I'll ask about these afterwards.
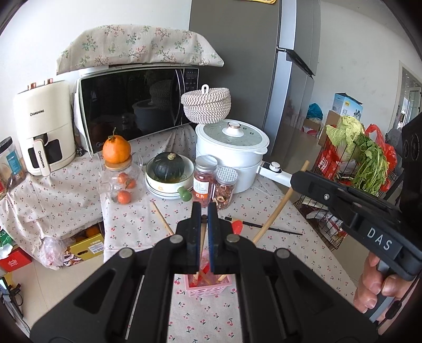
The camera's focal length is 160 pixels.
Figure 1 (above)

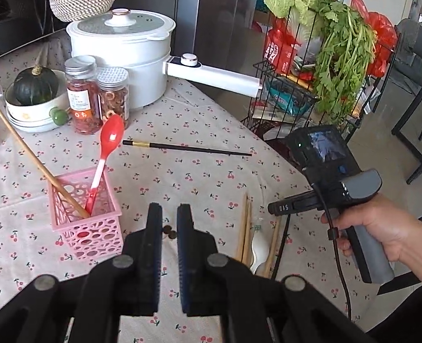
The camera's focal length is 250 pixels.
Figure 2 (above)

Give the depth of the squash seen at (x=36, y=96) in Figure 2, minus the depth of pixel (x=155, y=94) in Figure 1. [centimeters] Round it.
-12
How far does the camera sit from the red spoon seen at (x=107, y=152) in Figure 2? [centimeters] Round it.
28
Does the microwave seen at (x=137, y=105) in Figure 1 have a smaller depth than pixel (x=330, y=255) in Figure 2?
no
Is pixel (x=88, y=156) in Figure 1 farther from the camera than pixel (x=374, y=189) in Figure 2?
yes
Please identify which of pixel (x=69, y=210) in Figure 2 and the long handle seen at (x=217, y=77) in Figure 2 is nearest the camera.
pixel (x=69, y=210) in Figure 2
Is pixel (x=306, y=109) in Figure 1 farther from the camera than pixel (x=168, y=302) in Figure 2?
yes
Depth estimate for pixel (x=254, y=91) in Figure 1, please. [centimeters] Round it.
63
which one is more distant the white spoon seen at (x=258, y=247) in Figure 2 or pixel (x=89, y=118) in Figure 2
pixel (x=89, y=118) in Figure 2
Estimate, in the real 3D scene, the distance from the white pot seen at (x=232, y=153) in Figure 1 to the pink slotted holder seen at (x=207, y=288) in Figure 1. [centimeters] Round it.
32
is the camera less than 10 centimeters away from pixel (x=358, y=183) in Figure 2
no
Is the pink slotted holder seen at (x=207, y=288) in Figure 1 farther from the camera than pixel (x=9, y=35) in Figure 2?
no
